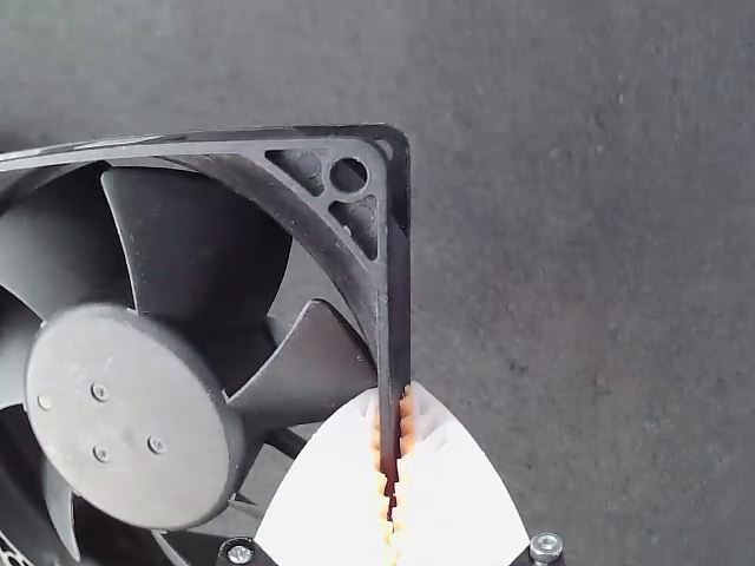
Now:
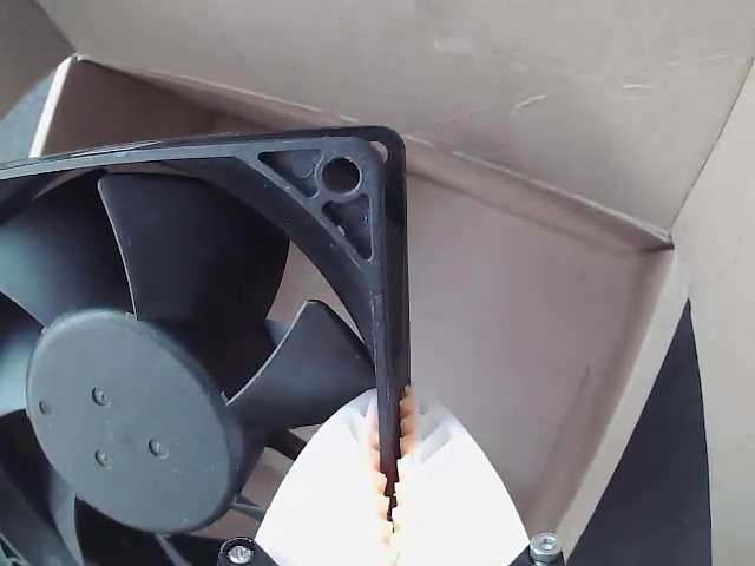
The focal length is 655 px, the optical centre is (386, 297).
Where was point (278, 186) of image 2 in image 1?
moved
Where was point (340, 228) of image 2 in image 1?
moved
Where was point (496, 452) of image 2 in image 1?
out of view
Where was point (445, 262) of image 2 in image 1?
out of view
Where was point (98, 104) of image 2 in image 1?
out of view
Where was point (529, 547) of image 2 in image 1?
on the gripper
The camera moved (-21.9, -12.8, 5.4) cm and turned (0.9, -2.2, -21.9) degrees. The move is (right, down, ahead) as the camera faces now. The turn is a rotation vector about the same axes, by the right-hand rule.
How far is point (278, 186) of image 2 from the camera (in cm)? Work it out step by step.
Same point in image 1: it moved, so can't triangulate
Estimated depth ≈ 11.4 cm
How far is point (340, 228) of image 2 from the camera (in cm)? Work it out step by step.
Same point in image 1: it moved, so can't triangulate
Estimated depth ≈ 11.7 cm
